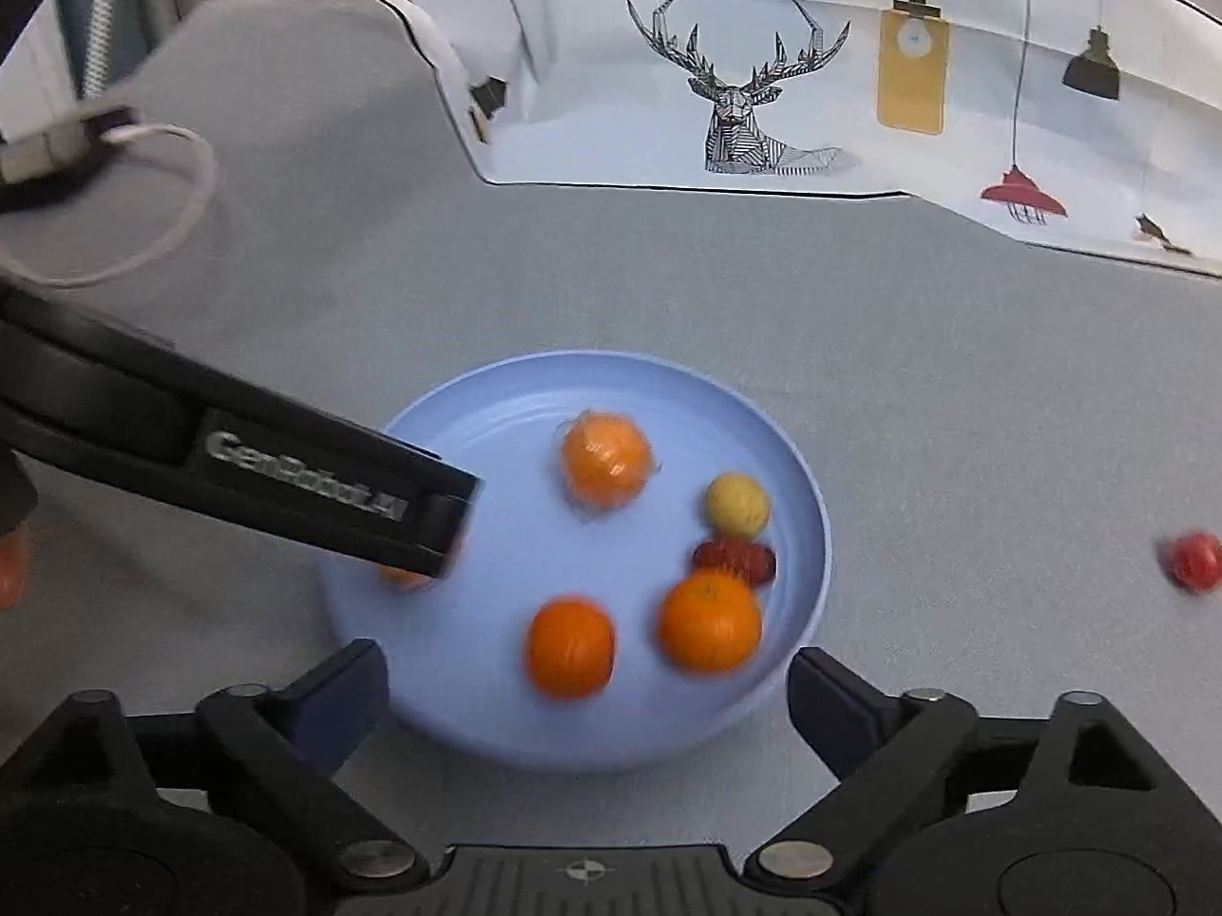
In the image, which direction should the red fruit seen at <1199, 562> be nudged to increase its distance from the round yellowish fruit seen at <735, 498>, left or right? Right.
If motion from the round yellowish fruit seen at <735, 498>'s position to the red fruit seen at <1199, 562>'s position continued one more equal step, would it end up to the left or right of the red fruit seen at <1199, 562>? Right.
